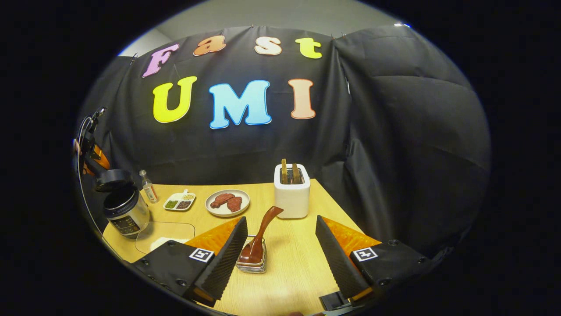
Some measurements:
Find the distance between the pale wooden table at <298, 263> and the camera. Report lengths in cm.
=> 26.0 centimetres
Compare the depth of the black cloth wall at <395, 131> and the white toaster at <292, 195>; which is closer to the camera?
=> the white toaster
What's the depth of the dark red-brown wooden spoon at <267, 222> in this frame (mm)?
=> 273 millimetres
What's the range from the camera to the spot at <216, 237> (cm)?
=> 8.9 centimetres
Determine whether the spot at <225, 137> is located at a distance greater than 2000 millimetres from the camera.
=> no
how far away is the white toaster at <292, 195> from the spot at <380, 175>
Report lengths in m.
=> 0.606 metres
